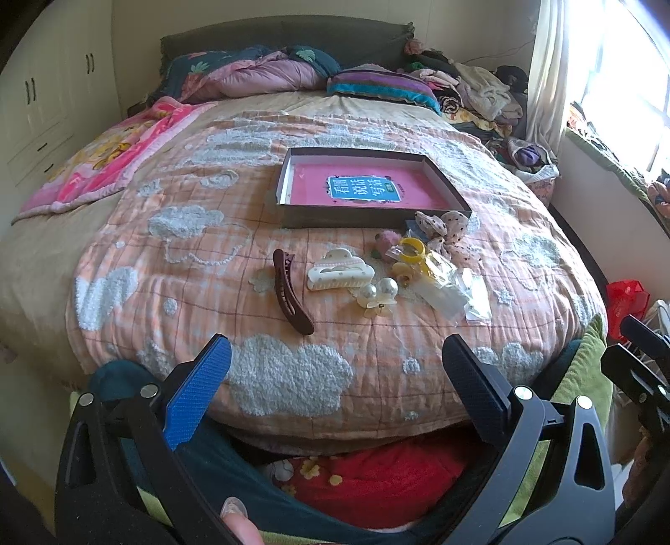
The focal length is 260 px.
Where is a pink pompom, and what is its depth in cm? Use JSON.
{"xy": [387, 239], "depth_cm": 32.6}
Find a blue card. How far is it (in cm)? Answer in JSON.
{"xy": [356, 188], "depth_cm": 44.5}
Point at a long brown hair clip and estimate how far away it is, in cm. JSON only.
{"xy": [296, 315], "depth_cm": 26.4}
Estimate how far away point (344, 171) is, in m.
0.497
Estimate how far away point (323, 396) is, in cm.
24.3
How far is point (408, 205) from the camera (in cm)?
42.3
